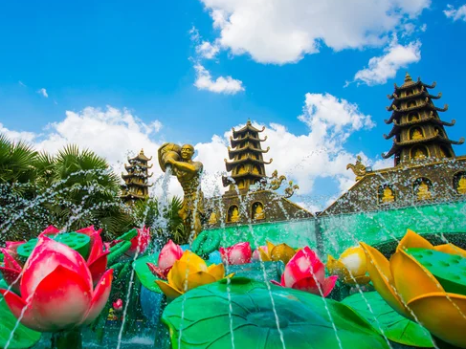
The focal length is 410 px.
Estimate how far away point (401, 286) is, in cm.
220.6
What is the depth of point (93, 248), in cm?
249.6
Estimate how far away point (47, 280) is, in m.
2.193
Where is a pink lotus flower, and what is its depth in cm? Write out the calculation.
Pixel: (57, 290)
Edges: (0, 293), (111, 287)
Size in pixels = √((111 − 0)² + (293 − 287)²) = 111 px
Actual size ≈ 60.5 cm
Depth = focal length × actual size / size in pixels = 410 × 60.5 / 111 = 223.5 cm
